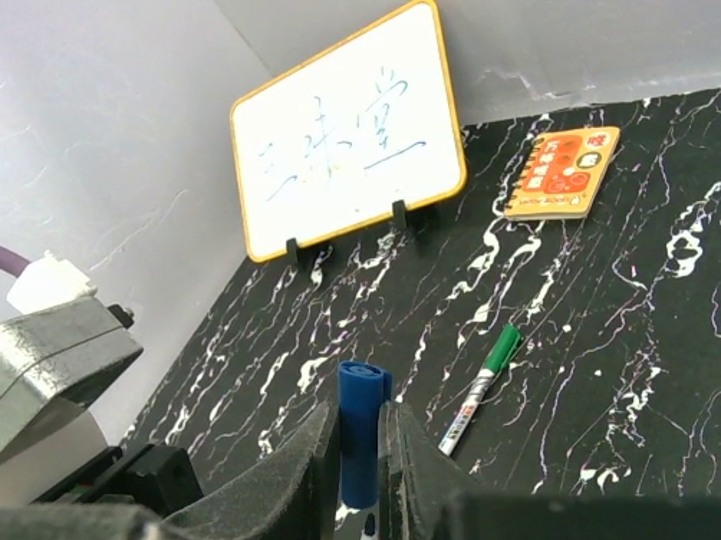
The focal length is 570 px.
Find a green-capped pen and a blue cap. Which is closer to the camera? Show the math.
Green-capped pen: pixel (507, 343), depth: about 43.5 cm
Blue cap: pixel (366, 384), depth: about 13.9 cm
Depths: 13.9 < 43.5
Answer: blue cap
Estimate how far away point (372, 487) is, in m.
0.147
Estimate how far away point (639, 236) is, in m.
0.432
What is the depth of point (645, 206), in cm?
44.7
